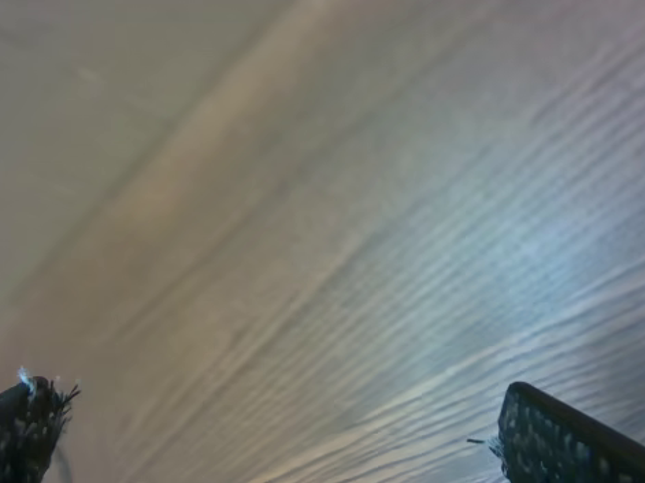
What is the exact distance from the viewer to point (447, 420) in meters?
0.330

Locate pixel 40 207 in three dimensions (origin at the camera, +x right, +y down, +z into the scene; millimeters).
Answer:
(-339, -41, 505)

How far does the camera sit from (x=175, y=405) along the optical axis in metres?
0.448

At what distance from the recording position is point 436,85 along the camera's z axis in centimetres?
37.2

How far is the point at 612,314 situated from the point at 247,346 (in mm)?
289

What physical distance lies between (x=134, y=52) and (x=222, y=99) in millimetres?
102

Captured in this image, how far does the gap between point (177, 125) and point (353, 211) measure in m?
0.255

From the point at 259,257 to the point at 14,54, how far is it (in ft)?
0.911

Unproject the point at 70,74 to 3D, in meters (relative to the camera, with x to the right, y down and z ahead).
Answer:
(-0.237, -0.157, 0.397)

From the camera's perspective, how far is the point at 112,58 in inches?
15.94

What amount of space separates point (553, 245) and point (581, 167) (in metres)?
0.056

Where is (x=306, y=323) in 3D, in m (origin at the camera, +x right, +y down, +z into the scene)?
(-0.015, 0.073, 0.394)

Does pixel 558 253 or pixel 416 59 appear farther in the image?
pixel 416 59

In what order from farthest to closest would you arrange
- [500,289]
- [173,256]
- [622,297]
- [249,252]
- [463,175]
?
1. [173,256]
2. [249,252]
3. [463,175]
4. [500,289]
5. [622,297]

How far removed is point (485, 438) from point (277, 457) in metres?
0.176

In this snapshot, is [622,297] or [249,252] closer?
[622,297]

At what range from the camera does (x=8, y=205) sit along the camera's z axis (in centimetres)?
48.0

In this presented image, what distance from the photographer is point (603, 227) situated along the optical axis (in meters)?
0.304

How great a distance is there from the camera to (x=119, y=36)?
0.391m

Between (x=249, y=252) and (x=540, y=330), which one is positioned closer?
(x=540, y=330)

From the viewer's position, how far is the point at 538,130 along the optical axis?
1.088 ft

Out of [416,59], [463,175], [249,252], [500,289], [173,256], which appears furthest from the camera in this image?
[173,256]

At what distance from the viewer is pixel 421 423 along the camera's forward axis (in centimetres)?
33.7
